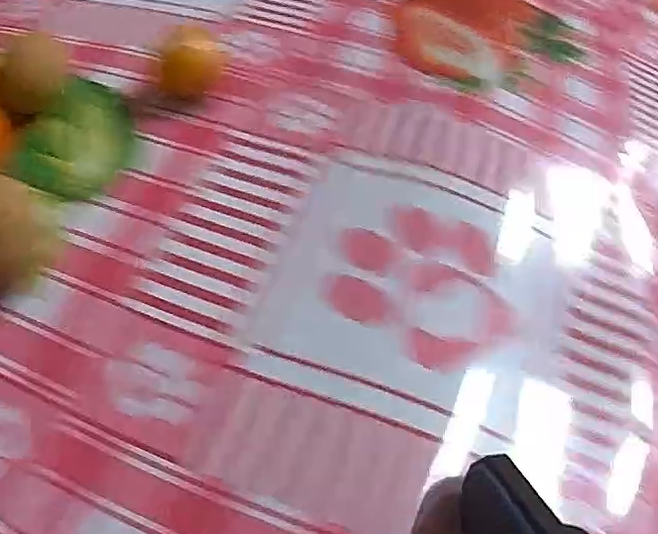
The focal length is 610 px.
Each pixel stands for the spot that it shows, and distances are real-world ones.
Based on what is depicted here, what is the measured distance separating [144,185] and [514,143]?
0.114 meters

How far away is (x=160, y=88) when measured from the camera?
0.183m

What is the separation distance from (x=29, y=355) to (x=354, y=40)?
0.152m

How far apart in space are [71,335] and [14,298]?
19 mm

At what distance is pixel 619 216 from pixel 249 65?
128 millimetres

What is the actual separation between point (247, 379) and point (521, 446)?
0.209 feet

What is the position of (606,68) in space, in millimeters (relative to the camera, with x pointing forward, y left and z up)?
(222, -116, 79)

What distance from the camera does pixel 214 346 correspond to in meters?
0.134

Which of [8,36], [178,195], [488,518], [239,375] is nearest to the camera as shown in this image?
[488,518]

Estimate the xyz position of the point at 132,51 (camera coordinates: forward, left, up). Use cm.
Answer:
(19.5, 6.6, 7.6)

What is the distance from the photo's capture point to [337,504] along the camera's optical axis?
11.6cm

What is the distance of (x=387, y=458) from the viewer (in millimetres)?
123

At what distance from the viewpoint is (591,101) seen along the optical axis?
0.206 m

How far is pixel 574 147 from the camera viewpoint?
0.619 ft

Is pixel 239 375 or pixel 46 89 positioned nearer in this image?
pixel 239 375

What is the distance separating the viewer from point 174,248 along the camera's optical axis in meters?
0.148

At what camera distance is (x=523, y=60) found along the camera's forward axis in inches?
8.44

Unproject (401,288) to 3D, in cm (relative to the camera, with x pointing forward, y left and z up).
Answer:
(14.8, -1.8, -0.5)

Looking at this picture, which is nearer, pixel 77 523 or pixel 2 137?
pixel 77 523

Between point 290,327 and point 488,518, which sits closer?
point 488,518

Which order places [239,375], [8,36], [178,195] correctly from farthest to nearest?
1. [8,36]
2. [178,195]
3. [239,375]

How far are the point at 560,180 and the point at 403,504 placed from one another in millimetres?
111

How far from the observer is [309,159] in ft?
0.559
